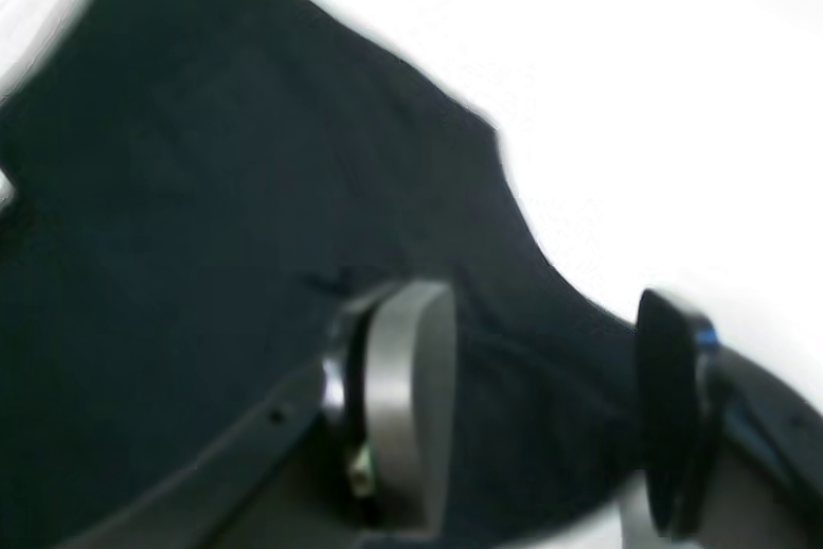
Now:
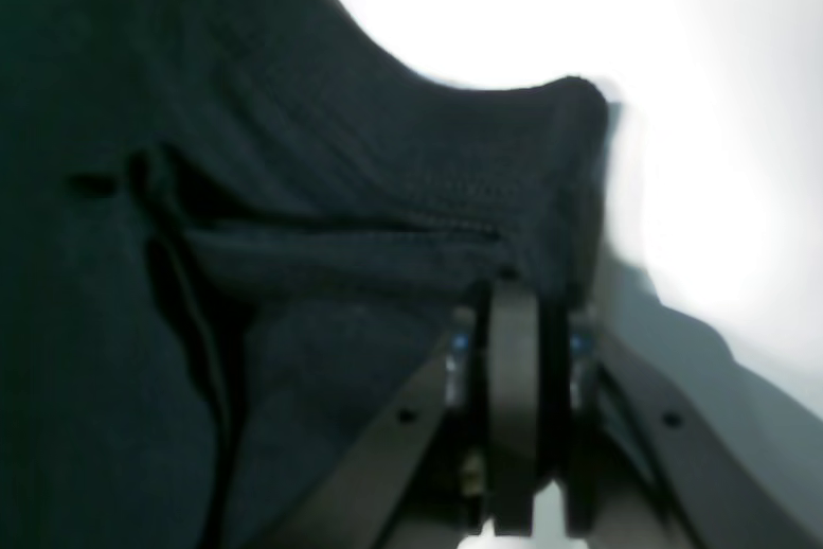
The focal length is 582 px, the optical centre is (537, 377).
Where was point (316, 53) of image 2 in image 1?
[565, 323]
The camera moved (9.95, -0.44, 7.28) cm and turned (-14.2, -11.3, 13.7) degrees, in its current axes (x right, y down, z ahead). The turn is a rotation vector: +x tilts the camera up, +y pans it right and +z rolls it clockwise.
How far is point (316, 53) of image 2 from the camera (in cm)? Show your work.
Same point in image 1: (565, 323)
Lens distortion: small
Corrected for the turn = (565, 323) rotated by (14.2, 11.3, -13.7) degrees = (654, 148)
Shift in x = 654 - 316 = 338 px
Pixels from centre = 654 - 537 = 117 px
Depth = (focal length * move right - pixels from centre * move ahead) / shift = (582 * 9.95 - 117 * 7.28) / 338 = (5790.9 - 851.76) / 338 = 4939.14 / 338 = 14.6 cm
